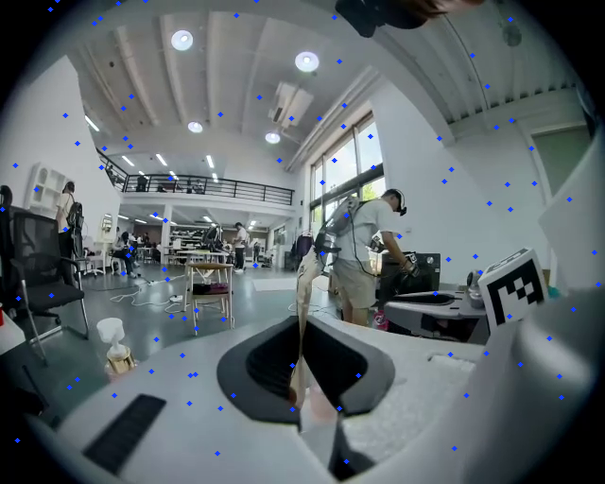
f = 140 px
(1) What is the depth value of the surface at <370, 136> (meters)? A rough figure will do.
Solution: Its depth is about 2.7 m.
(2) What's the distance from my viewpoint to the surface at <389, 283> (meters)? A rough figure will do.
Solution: Its depth is about 1.3 m.
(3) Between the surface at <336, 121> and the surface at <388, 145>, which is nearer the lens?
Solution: The nearer one is the surface at <388, 145>.
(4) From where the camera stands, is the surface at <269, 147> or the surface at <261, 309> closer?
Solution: The surface at <261, 309> is closer to the camera.
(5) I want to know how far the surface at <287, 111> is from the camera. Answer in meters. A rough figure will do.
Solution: 3.4 m from the camera.
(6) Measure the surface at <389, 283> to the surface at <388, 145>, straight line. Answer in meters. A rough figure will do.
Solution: Estimated: 2.4 m.
